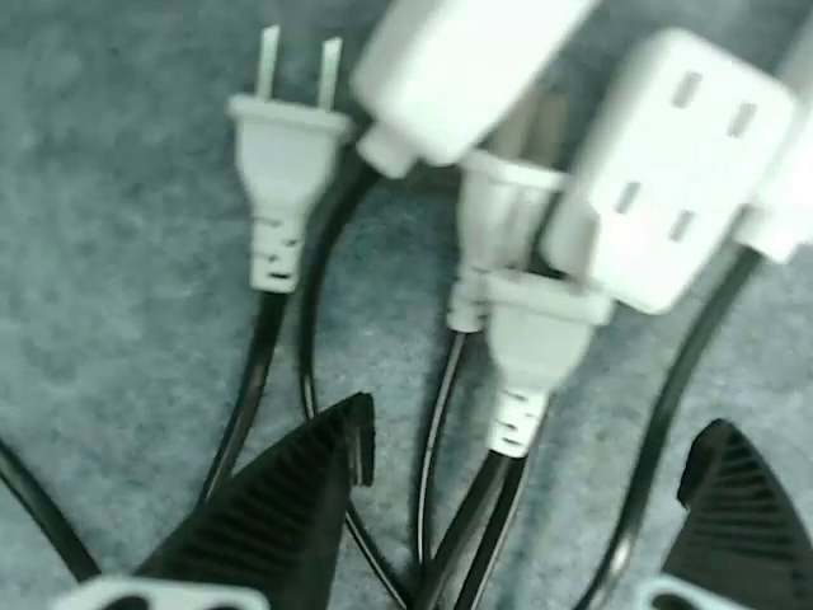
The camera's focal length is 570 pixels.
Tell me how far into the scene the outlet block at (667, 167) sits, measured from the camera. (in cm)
Approximately 10.6 centimetres
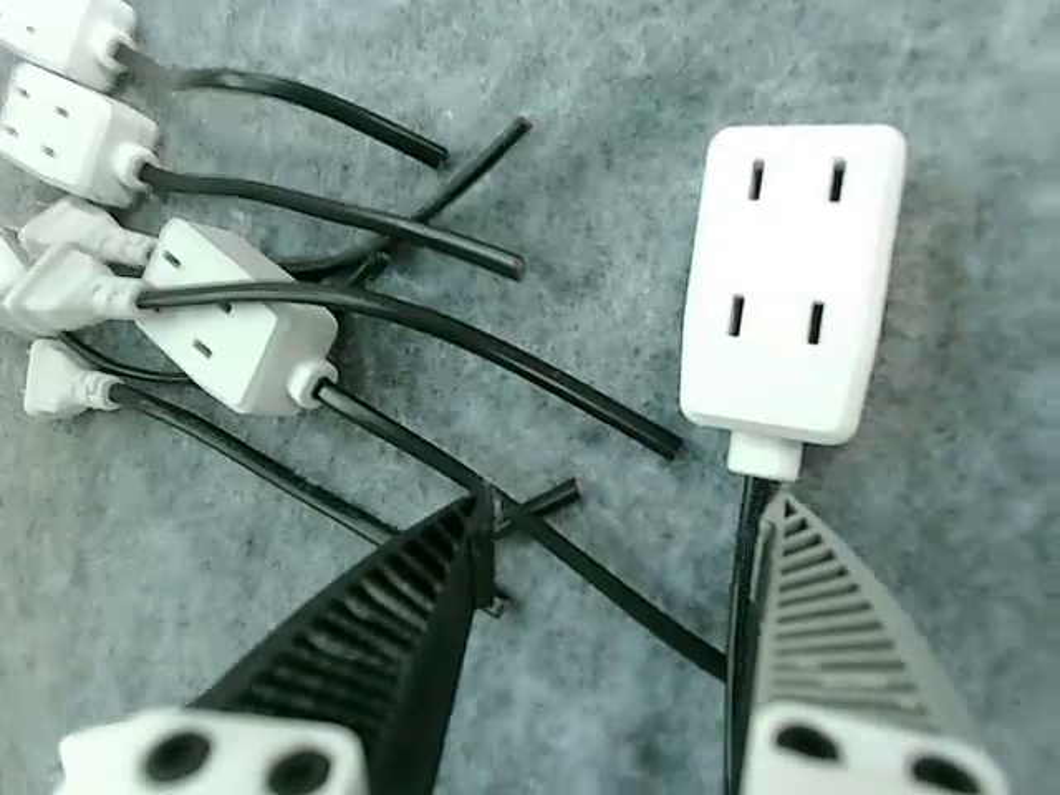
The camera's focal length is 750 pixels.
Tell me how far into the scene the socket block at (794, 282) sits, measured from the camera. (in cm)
Approximately 11.7 centimetres
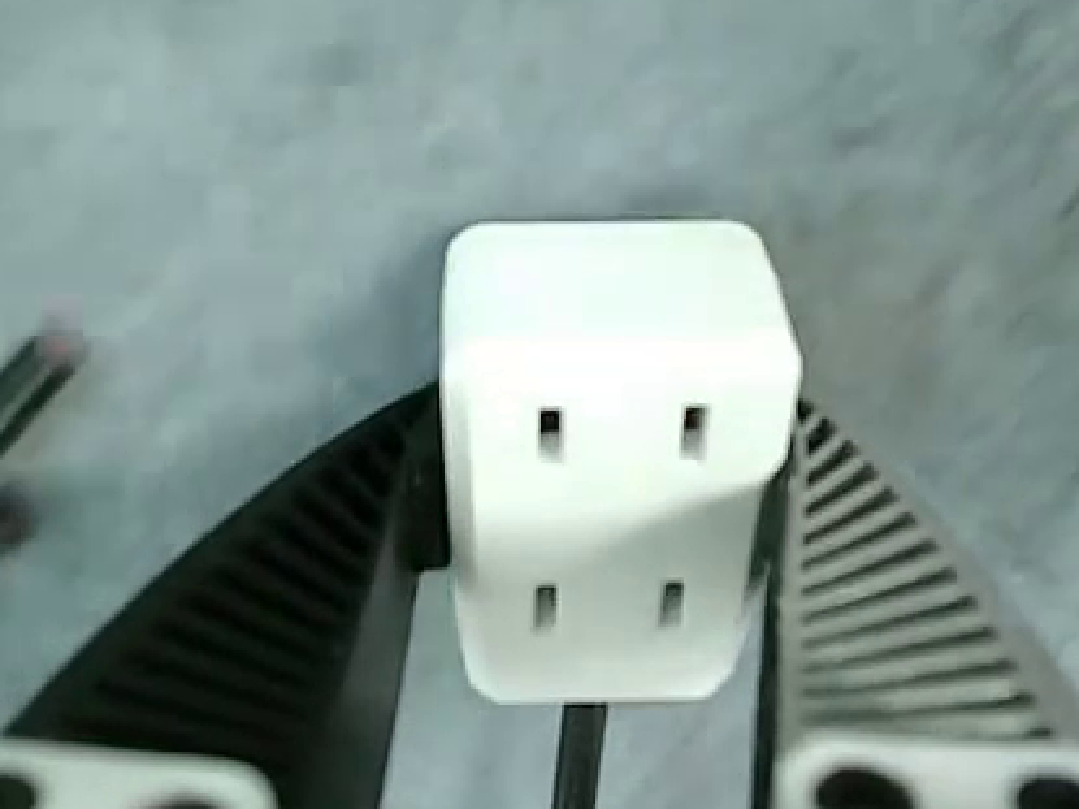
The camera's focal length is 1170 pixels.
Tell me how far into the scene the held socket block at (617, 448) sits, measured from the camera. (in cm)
Approximately 10.5 centimetres
